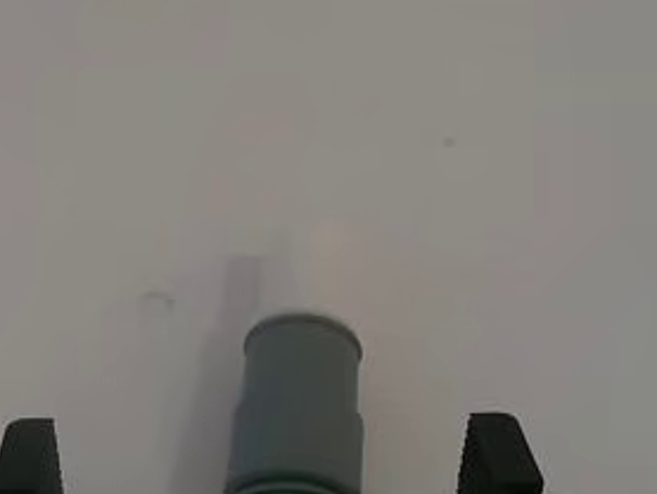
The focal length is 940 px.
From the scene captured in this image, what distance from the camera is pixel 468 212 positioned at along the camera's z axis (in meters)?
0.232

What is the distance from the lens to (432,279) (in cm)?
22.0

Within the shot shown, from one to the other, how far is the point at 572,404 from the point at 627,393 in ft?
0.041

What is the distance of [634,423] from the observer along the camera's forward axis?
0.663ft

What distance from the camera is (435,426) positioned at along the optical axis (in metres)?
0.199

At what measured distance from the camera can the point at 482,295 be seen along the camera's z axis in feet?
0.715

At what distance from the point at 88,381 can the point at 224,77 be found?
9.4 centimetres

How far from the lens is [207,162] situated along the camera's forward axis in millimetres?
237

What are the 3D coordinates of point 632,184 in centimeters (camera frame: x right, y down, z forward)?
(7.4, -1.5, 24.2)

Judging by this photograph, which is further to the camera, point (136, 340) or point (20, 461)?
point (136, 340)

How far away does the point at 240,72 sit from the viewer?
0.255 m

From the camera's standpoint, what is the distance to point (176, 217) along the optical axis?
22.7cm

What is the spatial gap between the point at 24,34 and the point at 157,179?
2.51 inches

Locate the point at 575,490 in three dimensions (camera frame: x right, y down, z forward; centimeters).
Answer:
(5.0, 5.0, 19.3)

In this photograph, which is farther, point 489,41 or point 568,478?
point 489,41

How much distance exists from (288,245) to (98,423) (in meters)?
0.062
